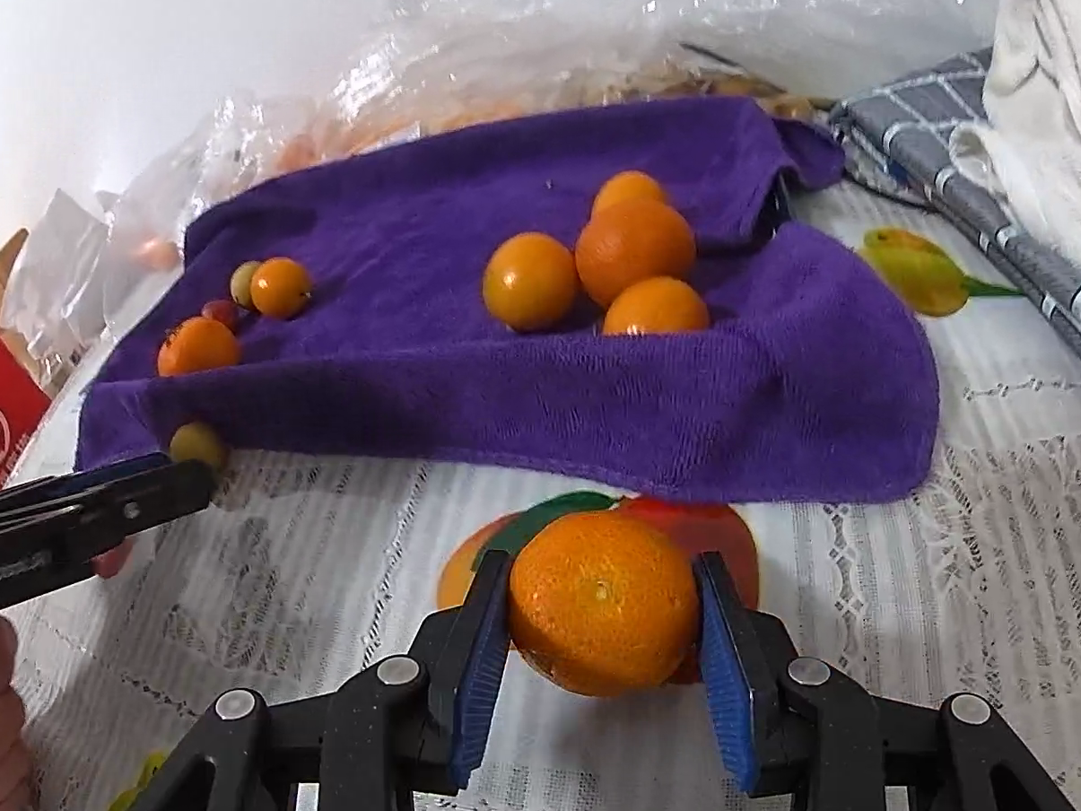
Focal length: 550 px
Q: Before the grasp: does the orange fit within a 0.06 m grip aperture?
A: Yes
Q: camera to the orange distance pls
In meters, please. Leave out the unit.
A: 0.097
